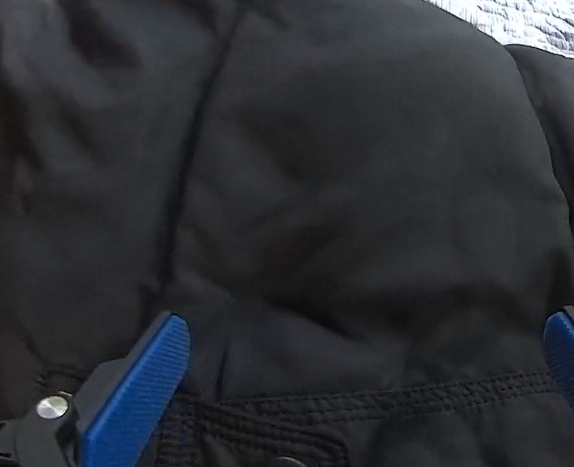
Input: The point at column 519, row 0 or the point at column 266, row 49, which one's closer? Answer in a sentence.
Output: Between the point at column 266, row 49 and the point at column 519, row 0, the one that comes first in depth is the point at column 266, row 49.
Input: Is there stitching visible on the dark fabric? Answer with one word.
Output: Yes
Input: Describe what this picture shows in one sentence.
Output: A black padded garment with stitched seams lies on a pale textured surface, with blue gripper fingers at the lower edges of the view.
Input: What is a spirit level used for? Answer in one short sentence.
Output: It is used to check whether a surface is level or upright.
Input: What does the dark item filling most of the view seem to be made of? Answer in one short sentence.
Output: It seems to be made of a smooth, padded fabric.
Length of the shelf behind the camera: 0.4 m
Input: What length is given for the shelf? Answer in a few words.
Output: 0.4 m
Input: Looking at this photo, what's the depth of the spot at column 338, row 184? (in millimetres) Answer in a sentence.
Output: The spot at column 338, row 184 lies at roughly 162 millimetres from the camera.
